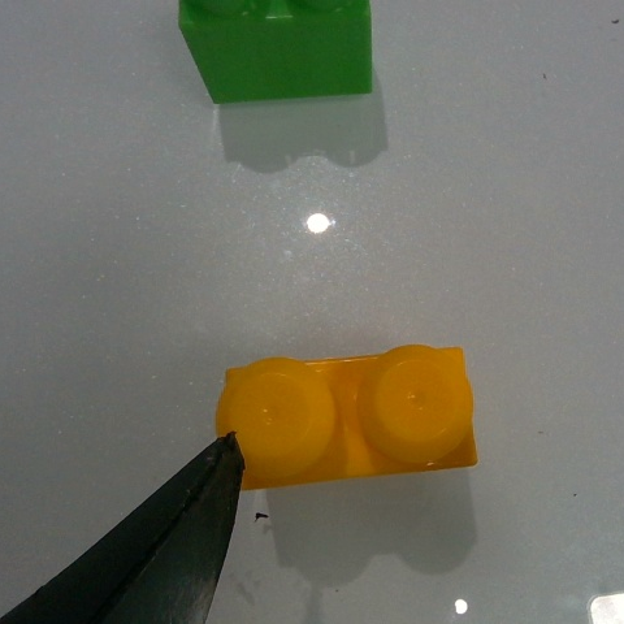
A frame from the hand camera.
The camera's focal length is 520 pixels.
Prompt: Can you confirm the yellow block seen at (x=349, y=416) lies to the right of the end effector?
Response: nope

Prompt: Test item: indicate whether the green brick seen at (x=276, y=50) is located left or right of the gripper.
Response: left

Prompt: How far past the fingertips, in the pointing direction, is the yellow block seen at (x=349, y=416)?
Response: 17 mm

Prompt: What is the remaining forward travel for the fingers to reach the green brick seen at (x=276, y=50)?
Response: 127 mm

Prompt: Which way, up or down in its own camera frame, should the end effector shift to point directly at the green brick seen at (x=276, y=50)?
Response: up

